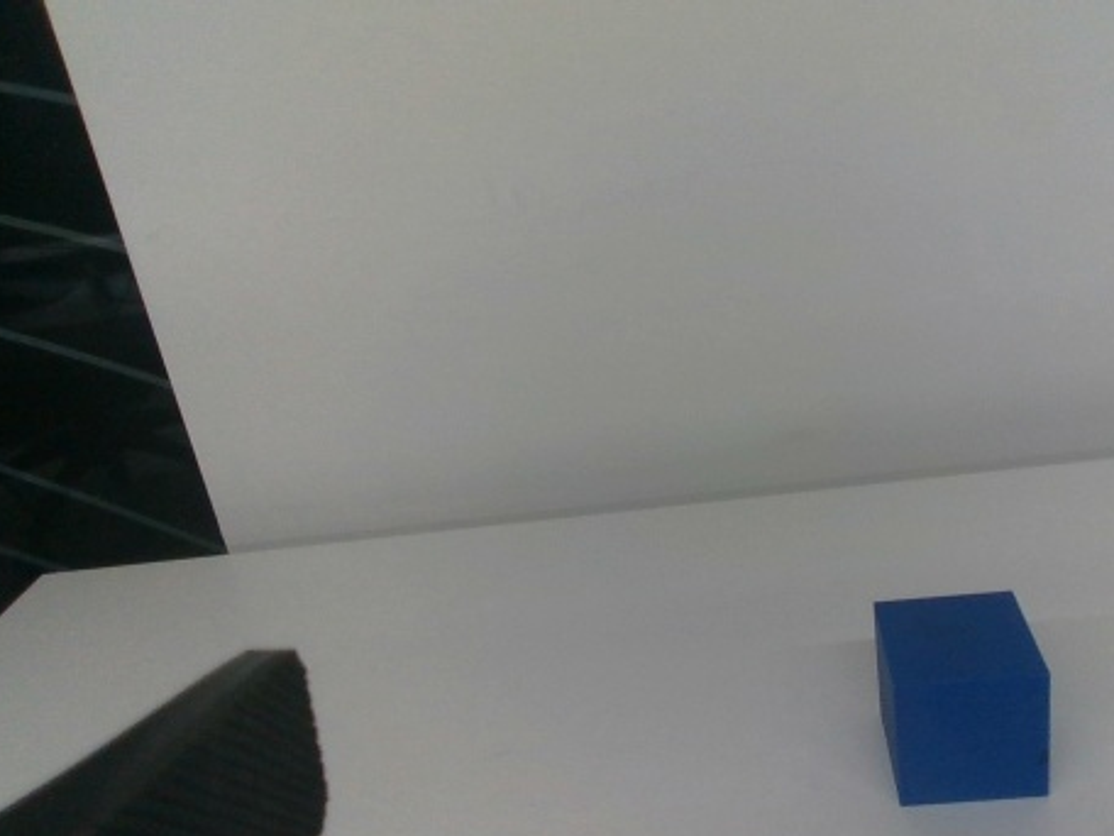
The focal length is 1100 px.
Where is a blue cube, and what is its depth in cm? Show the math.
Location: (963, 700)
Opposite edges: (958, 594), (972, 799)
Size in pixels = sqrt((972 - 958)^2 + (799 - 594)^2) = 205 px
True size ≈ 6.9 cm
Depth = focal length * true size / size in pixels = 1100 * 6.9 / 205 = 37.0 cm
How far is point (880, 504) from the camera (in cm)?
57.7
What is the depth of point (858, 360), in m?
0.62
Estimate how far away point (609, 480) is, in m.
0.65
